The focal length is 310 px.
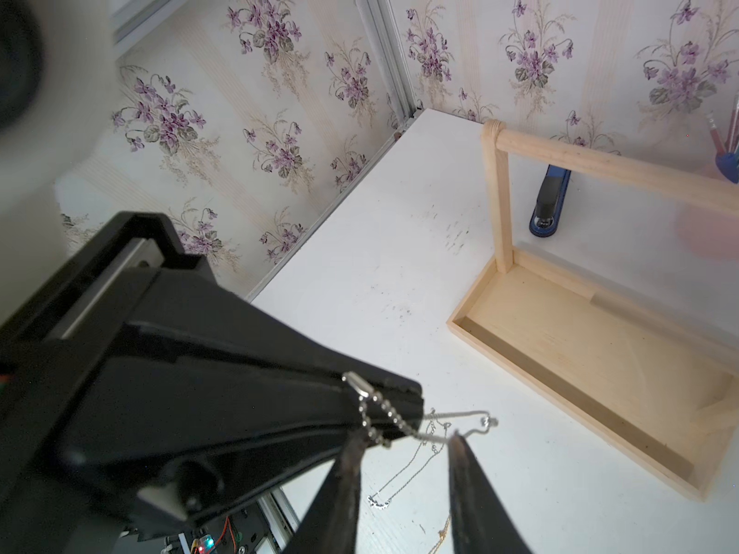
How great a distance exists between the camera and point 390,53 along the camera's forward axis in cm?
68.5

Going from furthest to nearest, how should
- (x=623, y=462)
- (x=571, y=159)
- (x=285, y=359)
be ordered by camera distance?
(x=623, y=462), (x=571, y=159), (x=285, y=359)

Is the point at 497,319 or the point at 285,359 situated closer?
the point at 285,359

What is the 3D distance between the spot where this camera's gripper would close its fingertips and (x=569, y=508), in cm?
36.3

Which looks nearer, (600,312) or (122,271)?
(122,271)

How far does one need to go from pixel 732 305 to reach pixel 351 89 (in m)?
0.731

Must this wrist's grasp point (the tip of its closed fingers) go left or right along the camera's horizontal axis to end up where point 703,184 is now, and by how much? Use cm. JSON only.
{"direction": "right", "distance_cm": 21.5}

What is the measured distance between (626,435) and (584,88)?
1.543ft

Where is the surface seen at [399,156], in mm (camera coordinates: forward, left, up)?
(694, -72, 253)

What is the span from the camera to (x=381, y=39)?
0.663m

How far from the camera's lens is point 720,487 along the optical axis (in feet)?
0.922

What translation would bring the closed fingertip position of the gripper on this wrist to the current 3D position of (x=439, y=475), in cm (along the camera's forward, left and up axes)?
(29.4, -8.0, -18.5)

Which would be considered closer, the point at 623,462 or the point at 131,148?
the point at 623,462

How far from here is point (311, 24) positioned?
58.7 cm

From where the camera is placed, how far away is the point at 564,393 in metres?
0.369

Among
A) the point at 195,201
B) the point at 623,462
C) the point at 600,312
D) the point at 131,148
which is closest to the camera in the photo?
the point at 623,462

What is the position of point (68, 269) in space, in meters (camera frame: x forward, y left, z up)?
(0.091, 0.079, 0.002)

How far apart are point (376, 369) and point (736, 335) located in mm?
488

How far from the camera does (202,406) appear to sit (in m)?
0.073

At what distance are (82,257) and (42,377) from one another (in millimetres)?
37

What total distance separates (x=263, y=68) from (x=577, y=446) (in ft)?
2.369

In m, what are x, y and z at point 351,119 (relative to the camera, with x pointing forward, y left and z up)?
(0.726, 0.038, 0.340)

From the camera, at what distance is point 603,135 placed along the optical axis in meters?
0.486

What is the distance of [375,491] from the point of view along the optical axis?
0.412m

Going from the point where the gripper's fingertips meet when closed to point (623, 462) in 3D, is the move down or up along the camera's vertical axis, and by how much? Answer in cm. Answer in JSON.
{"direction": "down", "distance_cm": 14.3}

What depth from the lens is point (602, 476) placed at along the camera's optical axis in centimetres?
32.2

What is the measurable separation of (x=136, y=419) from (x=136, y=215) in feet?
0.221
